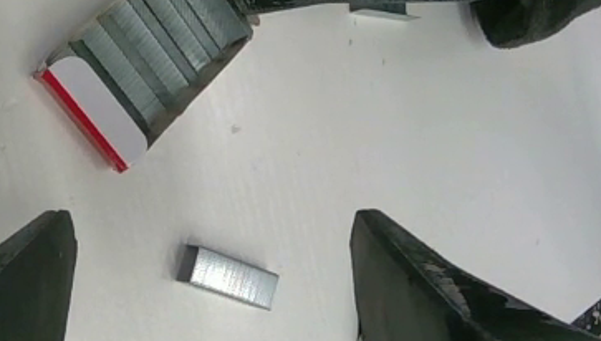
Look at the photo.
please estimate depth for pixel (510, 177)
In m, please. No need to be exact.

0.37m

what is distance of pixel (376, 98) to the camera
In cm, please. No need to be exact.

30cm

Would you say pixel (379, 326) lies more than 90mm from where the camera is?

yes

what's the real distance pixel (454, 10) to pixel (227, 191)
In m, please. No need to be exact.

0.16m

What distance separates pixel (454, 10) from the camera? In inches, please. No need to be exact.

13in

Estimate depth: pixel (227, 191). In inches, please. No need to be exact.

10in

